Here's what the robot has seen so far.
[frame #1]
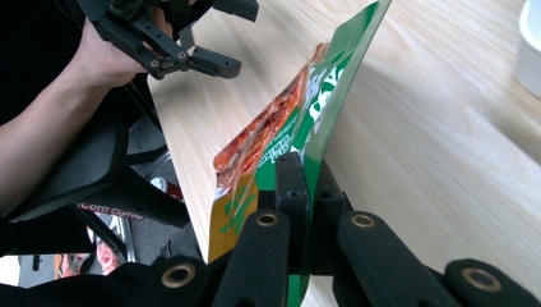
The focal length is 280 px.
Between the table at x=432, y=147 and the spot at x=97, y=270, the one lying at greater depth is the spot at x=97, y=270.
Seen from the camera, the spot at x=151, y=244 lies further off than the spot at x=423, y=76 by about 101.3 cm.
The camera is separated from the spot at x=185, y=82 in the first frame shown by 36.8 cm.
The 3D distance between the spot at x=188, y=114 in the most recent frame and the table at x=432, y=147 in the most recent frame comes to 26.6 cm.
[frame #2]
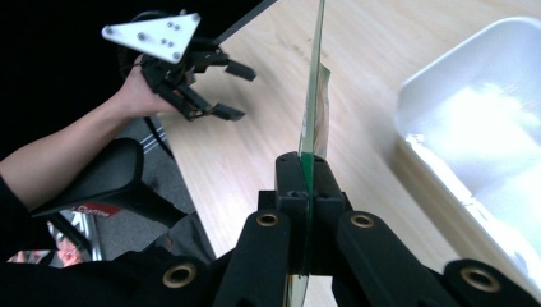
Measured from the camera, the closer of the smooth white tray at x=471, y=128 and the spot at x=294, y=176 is the spot at x=294, y=176.
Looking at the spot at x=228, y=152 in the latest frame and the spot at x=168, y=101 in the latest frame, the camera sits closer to the spot at x=168, y=101 in the latest frame.
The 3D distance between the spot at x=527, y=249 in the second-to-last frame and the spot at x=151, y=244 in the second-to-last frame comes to 131.6 cm.
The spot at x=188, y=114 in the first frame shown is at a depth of 34.4 cm.
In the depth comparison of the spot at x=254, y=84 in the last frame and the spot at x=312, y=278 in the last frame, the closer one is the spot at x=312, y=278 in the last frame.
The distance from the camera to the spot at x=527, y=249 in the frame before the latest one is 15.6 cm.
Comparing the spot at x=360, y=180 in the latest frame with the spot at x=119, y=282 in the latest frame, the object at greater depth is the spot at x=119, y=282 in the latest frame.
